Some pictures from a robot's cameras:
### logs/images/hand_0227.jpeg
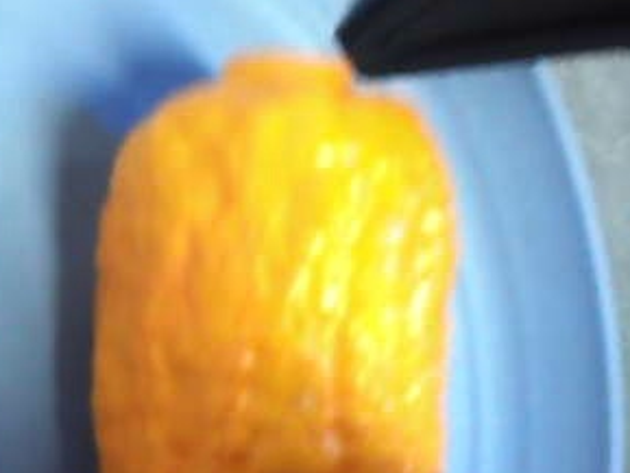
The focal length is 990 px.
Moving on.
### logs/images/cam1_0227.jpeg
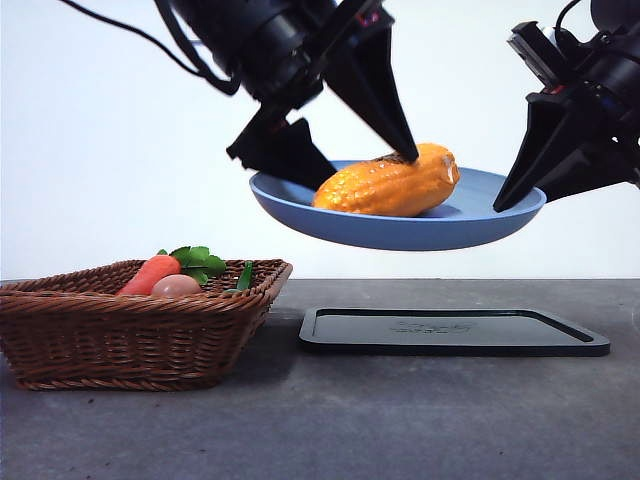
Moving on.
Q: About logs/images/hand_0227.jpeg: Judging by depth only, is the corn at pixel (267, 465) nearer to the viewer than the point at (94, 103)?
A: yep
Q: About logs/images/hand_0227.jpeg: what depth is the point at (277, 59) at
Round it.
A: approx. 12 centimeters
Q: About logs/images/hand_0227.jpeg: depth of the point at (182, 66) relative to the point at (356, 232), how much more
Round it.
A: approx. 4 centimeters
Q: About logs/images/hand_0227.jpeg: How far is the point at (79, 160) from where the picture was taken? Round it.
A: approx. 14 centimeters
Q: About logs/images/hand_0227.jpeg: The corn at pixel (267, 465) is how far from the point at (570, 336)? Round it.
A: approx. 16 centimeters
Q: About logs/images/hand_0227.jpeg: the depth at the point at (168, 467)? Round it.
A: approx. 11 centimeters
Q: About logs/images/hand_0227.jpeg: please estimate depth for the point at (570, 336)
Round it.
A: approx. 26 centimeters
